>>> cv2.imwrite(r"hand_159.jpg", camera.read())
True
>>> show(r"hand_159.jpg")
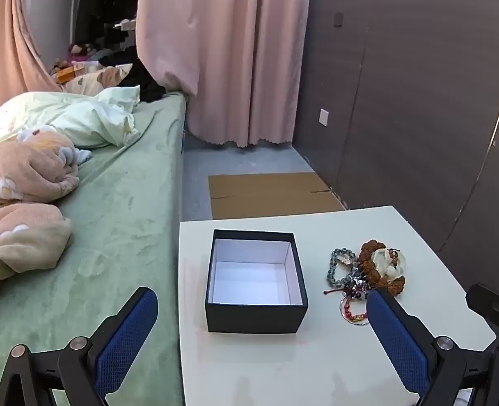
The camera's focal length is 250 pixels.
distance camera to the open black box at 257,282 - 0.320 m.
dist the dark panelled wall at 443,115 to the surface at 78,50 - 2.715 m.
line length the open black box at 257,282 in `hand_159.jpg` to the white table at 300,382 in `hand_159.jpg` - 0.143 m.
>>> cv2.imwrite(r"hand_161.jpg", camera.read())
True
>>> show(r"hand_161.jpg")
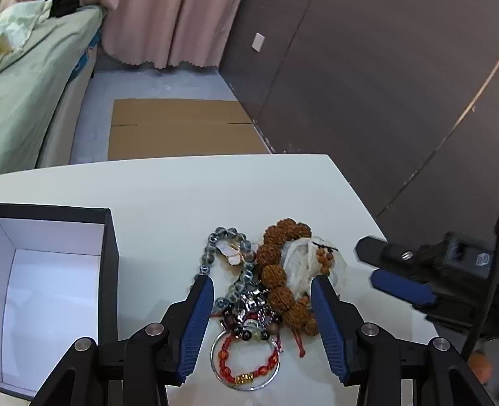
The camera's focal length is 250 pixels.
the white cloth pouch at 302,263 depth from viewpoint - 0.184 m.
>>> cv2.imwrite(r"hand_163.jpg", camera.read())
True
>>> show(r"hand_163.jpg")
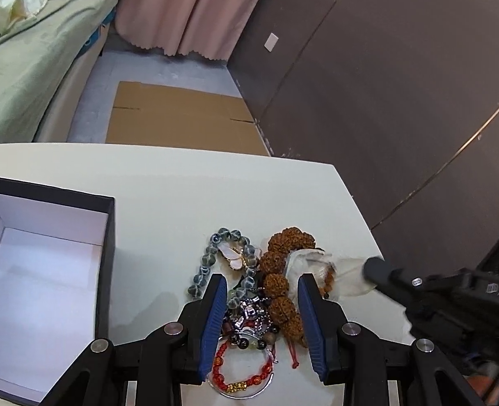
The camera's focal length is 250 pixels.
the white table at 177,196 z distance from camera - 0.214 m.
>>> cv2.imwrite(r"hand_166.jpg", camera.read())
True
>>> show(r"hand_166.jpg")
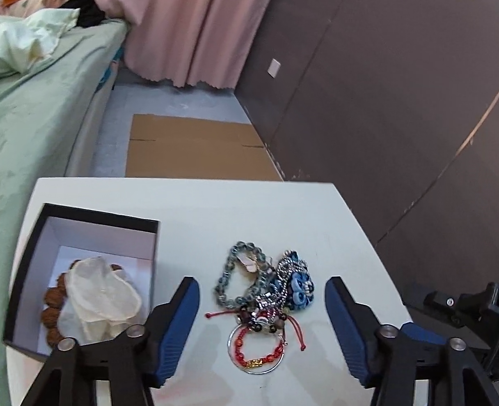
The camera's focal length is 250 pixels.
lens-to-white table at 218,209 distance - 0.290 m.
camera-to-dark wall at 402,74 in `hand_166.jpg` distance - 0.569 m.
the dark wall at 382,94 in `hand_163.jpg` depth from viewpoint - 0.605 m.
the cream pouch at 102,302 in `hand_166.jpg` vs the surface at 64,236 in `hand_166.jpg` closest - The cream pouch at 102,302 in `hand_166.jpg`.
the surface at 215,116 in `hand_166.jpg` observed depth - 1.364 m.
